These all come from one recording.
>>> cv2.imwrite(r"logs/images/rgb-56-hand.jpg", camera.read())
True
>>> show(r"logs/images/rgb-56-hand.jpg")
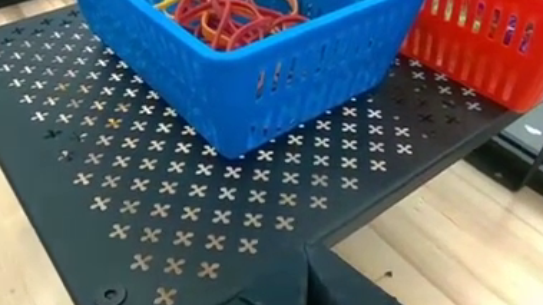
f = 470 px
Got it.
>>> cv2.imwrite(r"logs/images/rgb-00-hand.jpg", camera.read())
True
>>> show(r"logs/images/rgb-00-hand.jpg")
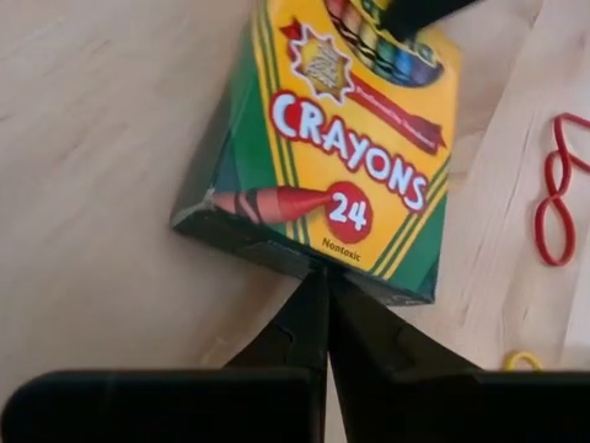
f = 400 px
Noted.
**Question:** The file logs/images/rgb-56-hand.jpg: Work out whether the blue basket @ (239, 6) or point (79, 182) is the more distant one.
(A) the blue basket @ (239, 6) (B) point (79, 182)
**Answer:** A

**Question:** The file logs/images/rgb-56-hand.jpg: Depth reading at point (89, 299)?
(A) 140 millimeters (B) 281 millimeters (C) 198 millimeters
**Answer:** A

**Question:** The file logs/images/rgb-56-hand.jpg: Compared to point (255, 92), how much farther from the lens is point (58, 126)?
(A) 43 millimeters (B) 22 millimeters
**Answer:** A

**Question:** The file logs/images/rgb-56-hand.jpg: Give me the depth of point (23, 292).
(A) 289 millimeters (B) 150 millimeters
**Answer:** A

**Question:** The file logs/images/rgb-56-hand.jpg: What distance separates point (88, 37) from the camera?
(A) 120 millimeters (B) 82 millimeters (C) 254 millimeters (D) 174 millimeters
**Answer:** C

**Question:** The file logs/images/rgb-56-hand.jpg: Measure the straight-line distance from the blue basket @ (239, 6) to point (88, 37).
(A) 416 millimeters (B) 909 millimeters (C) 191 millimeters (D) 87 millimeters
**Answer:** D

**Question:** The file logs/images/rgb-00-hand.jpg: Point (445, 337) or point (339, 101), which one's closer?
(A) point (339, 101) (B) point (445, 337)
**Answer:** A

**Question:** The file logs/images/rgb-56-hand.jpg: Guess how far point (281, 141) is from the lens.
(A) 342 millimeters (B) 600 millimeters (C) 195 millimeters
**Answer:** C

